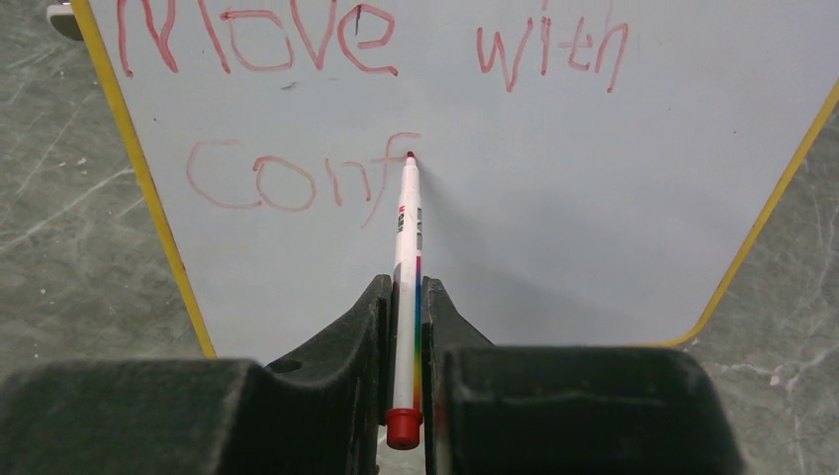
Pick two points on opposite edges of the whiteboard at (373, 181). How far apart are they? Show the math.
True size ≈ 33.5 cm
Opposite edges: (153, 181), (778, 181)
Size in pixels = 778 - 153 = 625 px
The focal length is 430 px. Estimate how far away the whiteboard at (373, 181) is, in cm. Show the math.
Distance = focal length * true size / size in pixels = 430 * 33.5 / 625 = 23.0 cm
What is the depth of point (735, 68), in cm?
20.3
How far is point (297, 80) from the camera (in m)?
0.183
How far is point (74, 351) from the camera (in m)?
0.293
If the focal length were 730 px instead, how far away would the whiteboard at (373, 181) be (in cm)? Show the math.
Distance = focal length * true size / size in pixels = 730 * 33.5 / 625 = 39.1 cm
